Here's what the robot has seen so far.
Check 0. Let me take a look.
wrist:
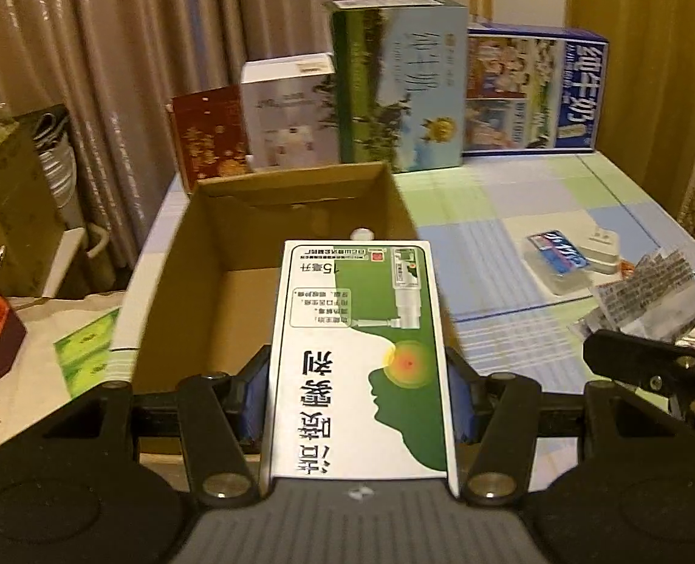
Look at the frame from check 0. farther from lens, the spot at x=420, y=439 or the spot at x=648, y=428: the spot at x=420, y=439
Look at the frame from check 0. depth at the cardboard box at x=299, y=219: 20 in
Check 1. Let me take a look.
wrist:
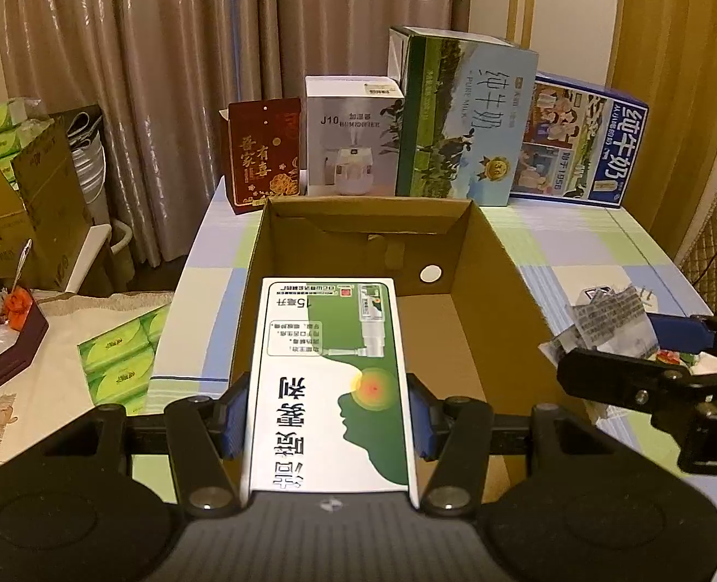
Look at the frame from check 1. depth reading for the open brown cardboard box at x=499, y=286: 14 in
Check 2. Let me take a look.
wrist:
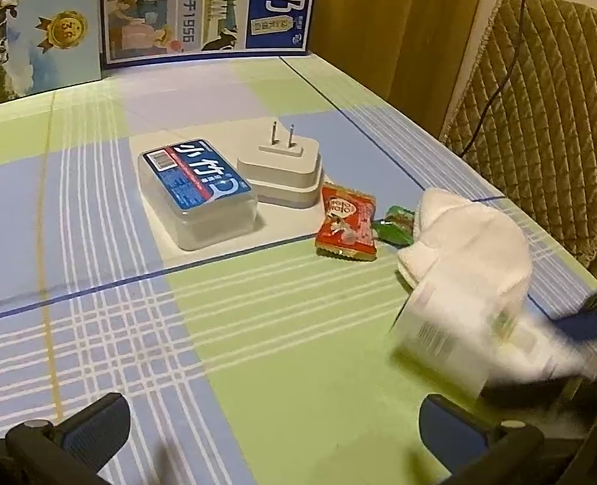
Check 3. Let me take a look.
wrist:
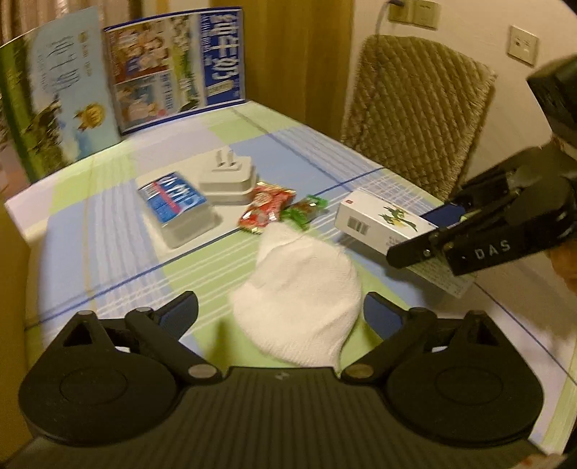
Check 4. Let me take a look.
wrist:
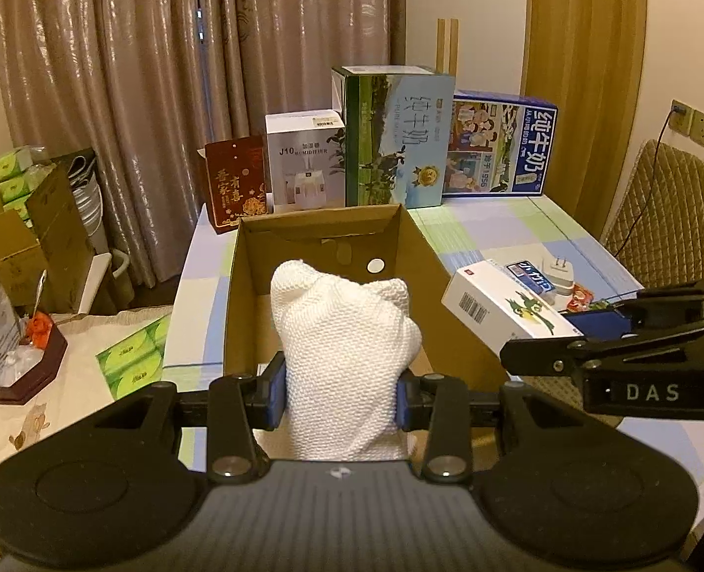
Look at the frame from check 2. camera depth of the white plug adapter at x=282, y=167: 12 in
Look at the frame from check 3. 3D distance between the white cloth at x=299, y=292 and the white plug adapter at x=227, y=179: 6 in
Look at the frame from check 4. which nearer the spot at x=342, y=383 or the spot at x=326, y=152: the spot at x=342, y=383
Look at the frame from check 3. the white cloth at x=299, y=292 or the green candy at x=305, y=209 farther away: the green candy
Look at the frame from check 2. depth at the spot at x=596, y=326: 7 in
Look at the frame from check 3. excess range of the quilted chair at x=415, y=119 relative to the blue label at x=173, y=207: 16 in
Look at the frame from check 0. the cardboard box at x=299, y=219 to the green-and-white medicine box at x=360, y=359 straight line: 16 in
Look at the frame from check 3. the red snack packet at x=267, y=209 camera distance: 10 in
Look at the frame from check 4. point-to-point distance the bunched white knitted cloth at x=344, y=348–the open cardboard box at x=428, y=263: 12 in
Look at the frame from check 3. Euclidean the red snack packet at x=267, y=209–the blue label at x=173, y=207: 4 in
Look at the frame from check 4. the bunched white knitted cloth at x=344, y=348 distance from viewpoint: 5 in
